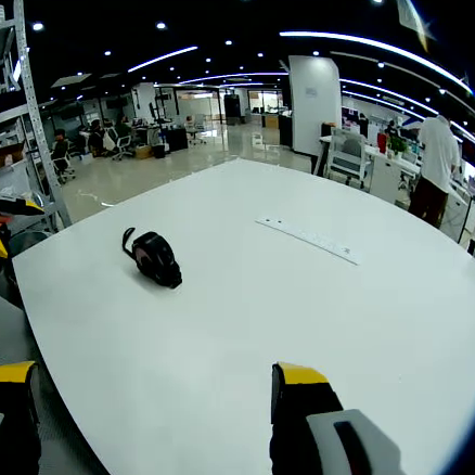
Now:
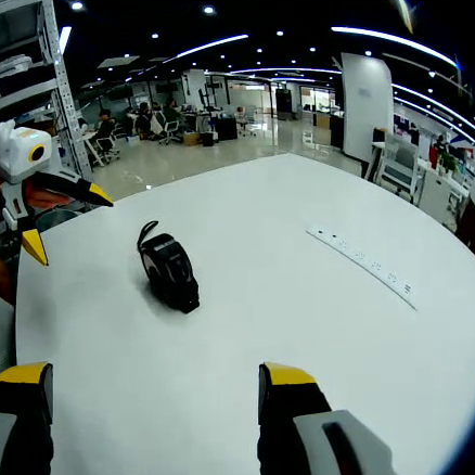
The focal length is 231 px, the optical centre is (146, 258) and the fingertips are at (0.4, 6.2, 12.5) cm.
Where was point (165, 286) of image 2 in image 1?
[156, 269]
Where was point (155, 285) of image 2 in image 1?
[147, 270]
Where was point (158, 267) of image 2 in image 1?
[150, 255]
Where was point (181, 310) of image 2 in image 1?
[169, 287]
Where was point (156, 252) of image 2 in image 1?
[147, 244]
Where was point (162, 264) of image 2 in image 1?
[153, 252]
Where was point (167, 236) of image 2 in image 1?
[153, 233]
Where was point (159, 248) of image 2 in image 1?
[149, 242]
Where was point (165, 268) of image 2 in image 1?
[156, 255]
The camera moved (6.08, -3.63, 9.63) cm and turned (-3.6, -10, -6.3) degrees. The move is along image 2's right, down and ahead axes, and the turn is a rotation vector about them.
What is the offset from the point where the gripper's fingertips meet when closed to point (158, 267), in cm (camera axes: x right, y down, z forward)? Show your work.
In image 1: (150, 255)
Lens distortion: small
Without the rotation = (150, 255) rotated by (3.6, 10, 6.3) degrees = (192, 243)
Parallax in x = 192 - 158 = 34 px
Pixels from centre = 192 - 146 = 46 px
Depth = (focal length * move right - pixels from centre * move ahead) / parallax = (231 * 6.08 - 46 * 9.63) / 34 = (1404.48 - 442.98) / 34 = 961.5 / 34 = 28.3 cm
Right of the camera = (x - centre x) * depth / focal length = (158 - 146) * 28.3 / 231 = 1.5 cm
Down from the camera = (y - centre y) * depth / focal length = (267 - 258) * 28.3 / 231 = 1.1 cm
From the fingertips = (right, down, depth) - fingertips = (1.5, 1.1, 28.3) - (0.4, 6.2, 12.5) = (1.1, -5.1, 15.8) cm
If I closed now, would that point be between the fingertips? no
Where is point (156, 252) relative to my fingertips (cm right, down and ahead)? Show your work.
In image 1: (147, 244)
Lens distortion: small
Without the rotation = (147, 244) rotated by (3.6, 10, 6.3) degrees = (190, 231)
Parallax in x = 190 - 156 = 34 px
Pixels from centre = 190 - 146 = 44 px
Depth = (focal length * move right - pixels from centre * move ahead) / parallax = (231 * 6.08 - 44 * 9.63) / 34 = (1404.48 - 423.72) / 34 = 980.76 / 34 = 28.8 cm
Right of the camera = (x - centre x) * depth / focal length = (156 - 146) * 28.8 / 231 = 1.2 cm
Down from the camera = (y - centre y) * depth / focal length = (252 - 258) * 28.8 / 231 = -0.7 cm
From the fingertips = (right, down, depth) - fingertips = (1.2, -0.7, 28.8) - (0.4, 6.2, 12.5) = (0.8, -6.9, 16.3) cm
If I closed now, would that point be between the fingertips? no
